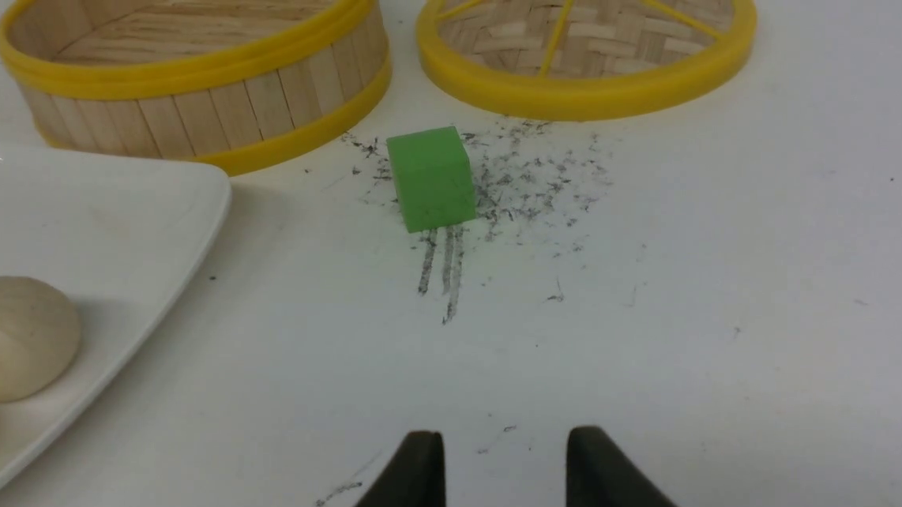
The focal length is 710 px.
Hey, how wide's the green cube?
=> 0.036m
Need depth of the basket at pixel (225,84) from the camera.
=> 0.366m
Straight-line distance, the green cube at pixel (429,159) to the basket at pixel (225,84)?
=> 0.119m
